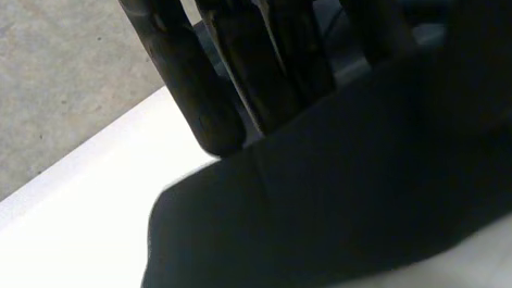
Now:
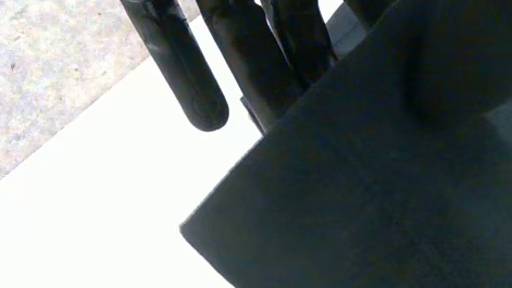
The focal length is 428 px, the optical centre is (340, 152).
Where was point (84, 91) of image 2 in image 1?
[71, 129]
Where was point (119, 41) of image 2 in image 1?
[119, 72]
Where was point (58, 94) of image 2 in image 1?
[38, 130]
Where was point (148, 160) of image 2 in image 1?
[122, 189]
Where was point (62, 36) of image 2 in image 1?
[51, 61]
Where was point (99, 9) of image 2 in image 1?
[99, 33]
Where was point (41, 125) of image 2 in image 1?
[12, 168]
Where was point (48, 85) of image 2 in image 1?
[27, 118]
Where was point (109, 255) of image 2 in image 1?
out of view
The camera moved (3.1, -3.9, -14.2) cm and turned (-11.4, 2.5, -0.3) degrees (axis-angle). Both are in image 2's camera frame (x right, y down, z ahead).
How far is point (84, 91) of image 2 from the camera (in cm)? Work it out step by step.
In image 1: (71, 129)
Lens distortion: small
Corrected for the turn = (71, 129) rotated by (11.4, -2.5, 0.3) degrees = (35, 38)
Parallax in y = 38 - 91 = -53 px
Pixels from centre = 38 - 152 = -114 px
Depth = (focal length · move down - pixels from centre · move ahead) / parallax = (428 · (-3.9) - (-114) · (-14.2)) / (-53) = (-1669.2 - 1618.8) / (-53) = -3288 / (-53) = 62.0 cm
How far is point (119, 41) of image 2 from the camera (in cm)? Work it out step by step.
In image 1: (119, 72)
Lens distortion: small
Corrected for the turn = (119, 72) rotated by (11.4, -2.5, 0.3) degrees = (81, -25)
Parallax in y = -25 - 41 = -66 px
Pixels from centre = -25 - 152 = -177 px
Depth = (focal length · move down - pixels from centre · move ahead) / parallax = (428 · (-3.9) - (-177) · (-14.2)) / (-66) = (-1669.2 - 2513.4) / (-66) = -4182.6 / (-66) = 63.4 cm
